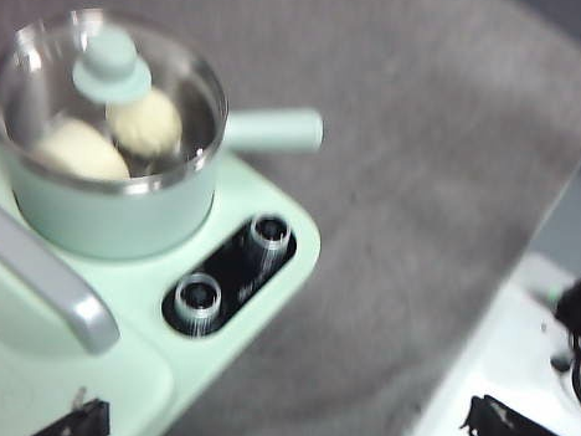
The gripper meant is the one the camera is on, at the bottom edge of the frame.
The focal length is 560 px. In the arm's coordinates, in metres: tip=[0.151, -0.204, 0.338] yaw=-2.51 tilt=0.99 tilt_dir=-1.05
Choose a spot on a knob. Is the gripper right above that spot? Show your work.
Knob: at (198, 295)
Going straight down, the gripper lands: below the image
Gap right in the image ~ -0.031 m
Gap up in the image ~ 0.180 m
Image right, in the arm's axes = (cos(yaw), sin(yaw)) = (cos(-2.51), sin(-2.51)) = (-0.807, -0.590)
Image up, in the arm's axes = (-sin(yaw), cos(yaw)) = (0.590, -0.807)
Move = gap right * image right + gap up * image up = -0.031 * (-0.807, -0.590) + 0.180 * (0.590, -0.807) = (0.131, -0.127) m
Target = tip + move = (0.151, -0.204) + (0.131, -0.127) = (0.282, -0.331) m
Distance to move = sqrt(0.131**2 + (-0.127)**2) = 0.182 m
Lined up (within 0.02 m)? 0.182 >= 0.02, so no
